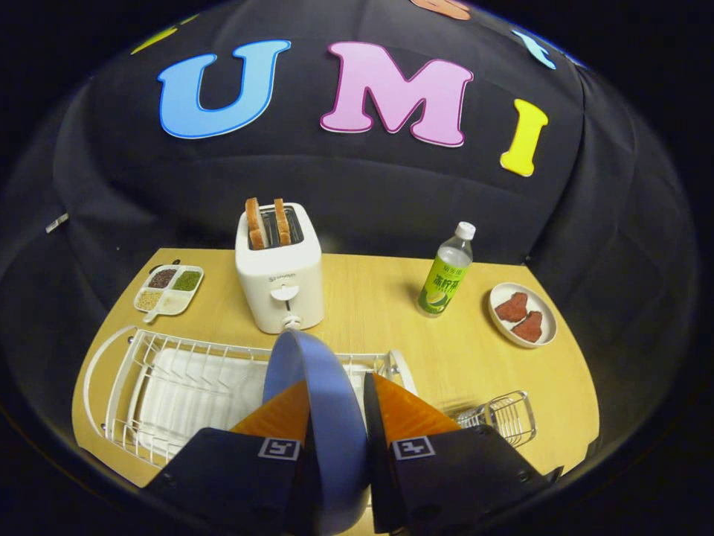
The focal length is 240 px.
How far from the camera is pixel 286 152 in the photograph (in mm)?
460

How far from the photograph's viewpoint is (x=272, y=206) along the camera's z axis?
43.6 centimetres

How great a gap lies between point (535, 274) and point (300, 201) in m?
0.968

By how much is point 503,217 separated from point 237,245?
0.739 m

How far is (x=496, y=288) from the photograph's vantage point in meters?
0.501

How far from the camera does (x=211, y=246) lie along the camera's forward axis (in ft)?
1.950

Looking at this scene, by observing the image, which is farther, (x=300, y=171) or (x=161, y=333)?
(x=300, y=171)

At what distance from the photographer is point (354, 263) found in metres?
0.568

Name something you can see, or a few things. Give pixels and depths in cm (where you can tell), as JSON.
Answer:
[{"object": "white wire dish rack", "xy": [163, 387]}, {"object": "small wire basket", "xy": [498, 418]}, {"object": "blue plate", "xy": [320, 387], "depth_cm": 10.2}, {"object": "desk", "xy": [380, 298], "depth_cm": 48.0}]

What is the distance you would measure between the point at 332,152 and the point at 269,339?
44.9 cm

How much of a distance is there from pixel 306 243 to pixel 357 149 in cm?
30.9

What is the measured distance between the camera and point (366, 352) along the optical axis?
372 mm

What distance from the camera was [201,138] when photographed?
0.385 m

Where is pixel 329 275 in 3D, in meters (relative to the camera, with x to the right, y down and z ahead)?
(-0.059, 0.017, 0.523)

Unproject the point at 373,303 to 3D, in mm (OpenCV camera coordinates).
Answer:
(33, 78, 466)

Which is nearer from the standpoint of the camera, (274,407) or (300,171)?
(274,407)

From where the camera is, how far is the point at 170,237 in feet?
1.792

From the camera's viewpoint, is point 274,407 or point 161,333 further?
point 161,333
